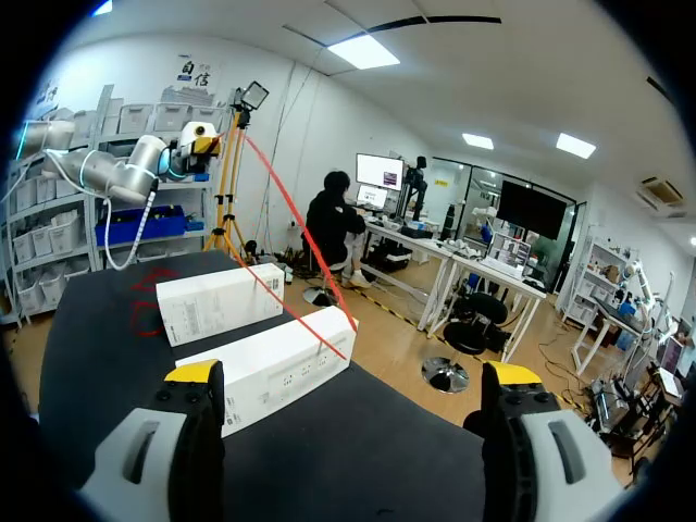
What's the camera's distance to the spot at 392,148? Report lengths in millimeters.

4042 mm from the camera.

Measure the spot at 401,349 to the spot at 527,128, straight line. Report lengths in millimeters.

Roughly 3335 mm in a straight line.

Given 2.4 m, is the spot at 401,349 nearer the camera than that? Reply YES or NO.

YES

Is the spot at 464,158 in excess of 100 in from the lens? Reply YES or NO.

YES

